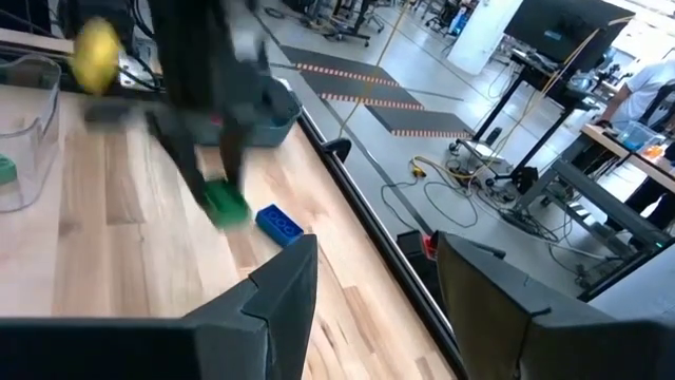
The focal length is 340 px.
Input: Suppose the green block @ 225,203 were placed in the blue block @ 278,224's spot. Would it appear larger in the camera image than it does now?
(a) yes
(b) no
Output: b
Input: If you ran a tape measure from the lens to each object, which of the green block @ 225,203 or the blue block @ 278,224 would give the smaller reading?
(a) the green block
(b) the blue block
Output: a
